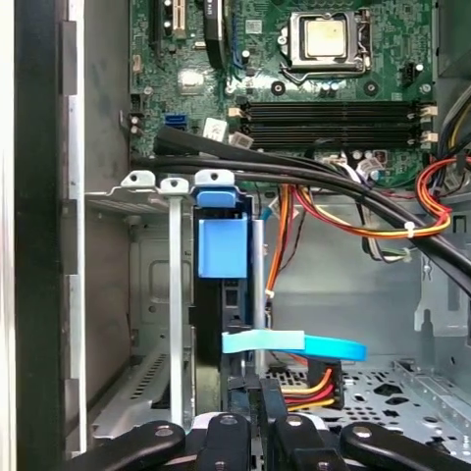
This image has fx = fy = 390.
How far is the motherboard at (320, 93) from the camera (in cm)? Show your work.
Physical size ≈ 24.3 cm
Edge pixels: (130, 93), (433, 93)
Apparent size = 433 - 130 = 303 px
Distance = focal length · physical size / apparent size = 390 · 24.3 / 303 = 31.3 cm
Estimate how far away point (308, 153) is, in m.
0.289
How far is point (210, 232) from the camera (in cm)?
17.2
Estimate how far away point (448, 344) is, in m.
0.293
